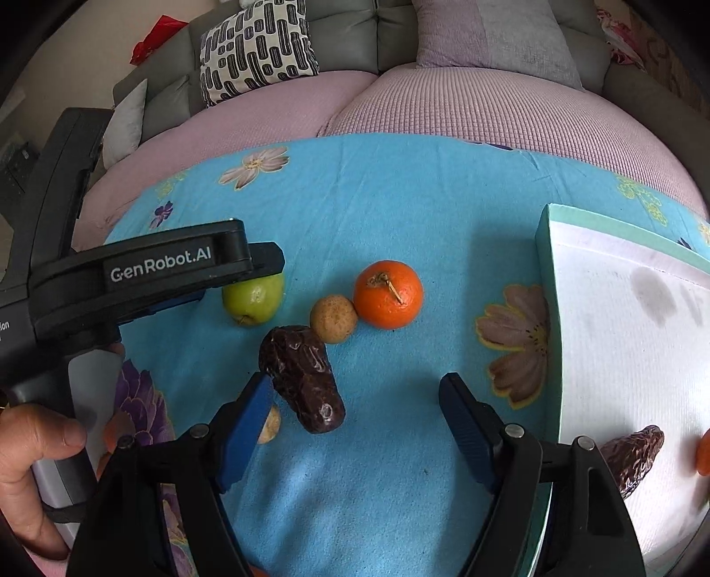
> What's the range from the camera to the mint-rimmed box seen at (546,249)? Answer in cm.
The depth is 12.3cm.
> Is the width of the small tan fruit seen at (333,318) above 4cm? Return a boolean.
false
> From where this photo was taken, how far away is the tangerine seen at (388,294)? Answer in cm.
It's about 12.5cm away.
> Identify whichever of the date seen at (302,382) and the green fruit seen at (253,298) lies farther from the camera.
It would be the green fruit.
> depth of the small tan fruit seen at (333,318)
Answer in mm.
Its depth is about 134mm.
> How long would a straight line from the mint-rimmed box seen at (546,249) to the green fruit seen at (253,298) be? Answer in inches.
6.6in
